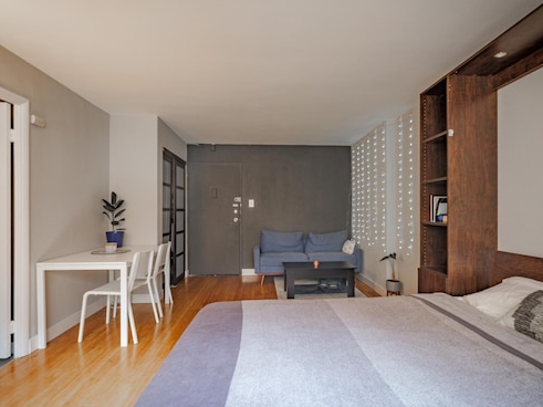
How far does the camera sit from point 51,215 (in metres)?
3.27

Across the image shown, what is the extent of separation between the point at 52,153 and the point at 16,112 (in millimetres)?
491

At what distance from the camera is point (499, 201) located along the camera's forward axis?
8.17 ft

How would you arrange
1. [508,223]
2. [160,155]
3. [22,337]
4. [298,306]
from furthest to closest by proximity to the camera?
1. [160,155]
2. [22,337]
3. [508,223]
4. [298,306]

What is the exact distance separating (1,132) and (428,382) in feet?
11.2

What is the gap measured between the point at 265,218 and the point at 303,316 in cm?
443

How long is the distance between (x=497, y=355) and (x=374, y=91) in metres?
2.72

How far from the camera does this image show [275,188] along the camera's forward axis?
20.5 feet

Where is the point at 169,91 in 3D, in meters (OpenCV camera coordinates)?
(-1.01, -1.13, 3.44)

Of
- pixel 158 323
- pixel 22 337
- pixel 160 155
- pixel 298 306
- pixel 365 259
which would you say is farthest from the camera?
pixel 365 259

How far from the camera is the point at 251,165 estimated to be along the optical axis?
6.23 metres

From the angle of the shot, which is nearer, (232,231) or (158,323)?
(158,323)

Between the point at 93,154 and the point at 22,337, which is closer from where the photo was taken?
the point at 22,337

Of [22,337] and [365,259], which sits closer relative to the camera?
[22,337]

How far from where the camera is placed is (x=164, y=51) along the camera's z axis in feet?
8.43

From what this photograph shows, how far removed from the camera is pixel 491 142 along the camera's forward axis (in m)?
2.51

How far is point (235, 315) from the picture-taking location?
1895 mm

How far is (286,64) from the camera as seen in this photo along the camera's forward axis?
274cm

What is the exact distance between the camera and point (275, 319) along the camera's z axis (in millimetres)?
1804

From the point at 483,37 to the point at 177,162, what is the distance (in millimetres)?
4537

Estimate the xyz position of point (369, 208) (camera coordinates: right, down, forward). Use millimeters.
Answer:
(1593, 81, 5227)

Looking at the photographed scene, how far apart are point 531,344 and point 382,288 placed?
10.8 ft

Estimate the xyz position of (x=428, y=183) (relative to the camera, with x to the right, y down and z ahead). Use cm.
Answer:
(141, -18, 288)
